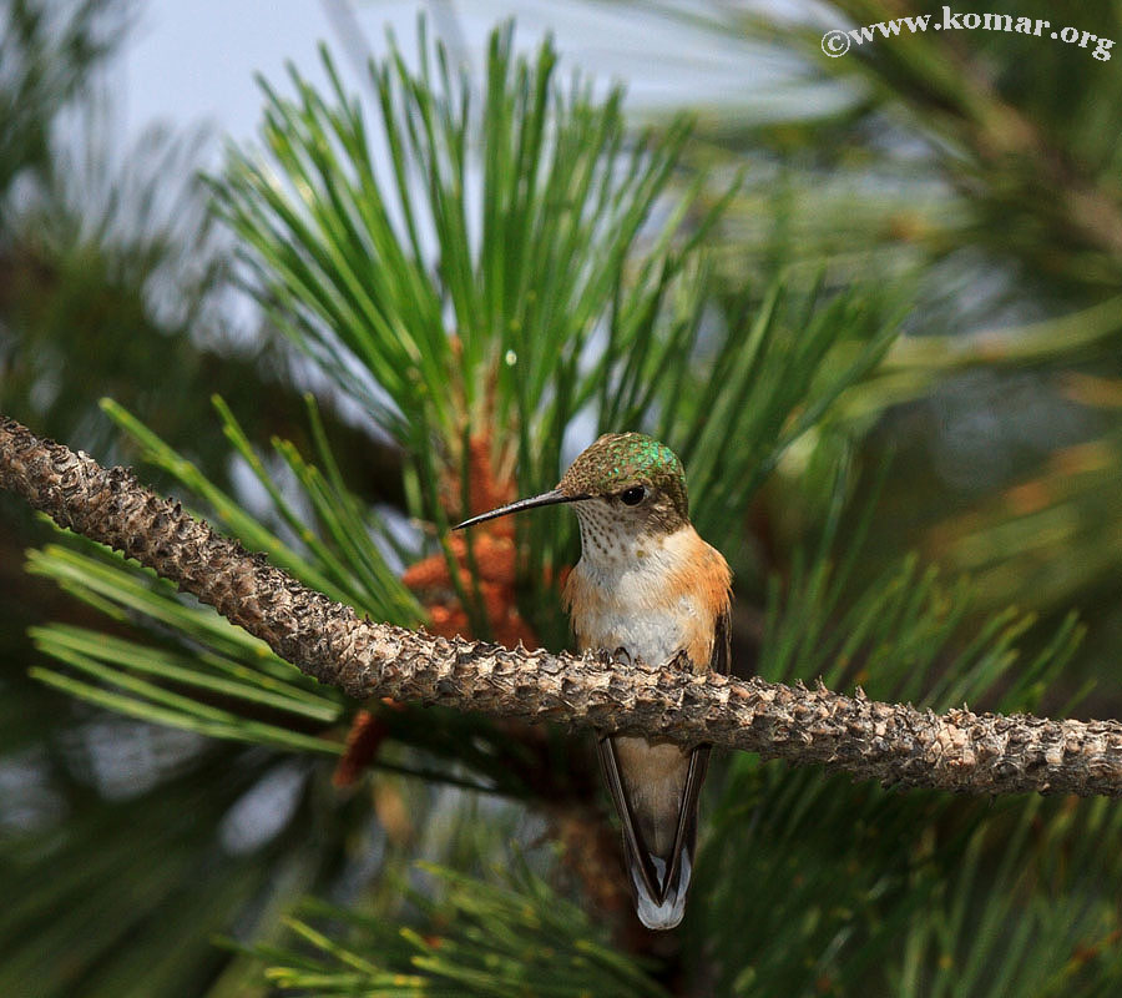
the bird perched on branch camera range: 29.5 centimetres.
estimated width of the bird perched on branch: 2.1 centimetres.
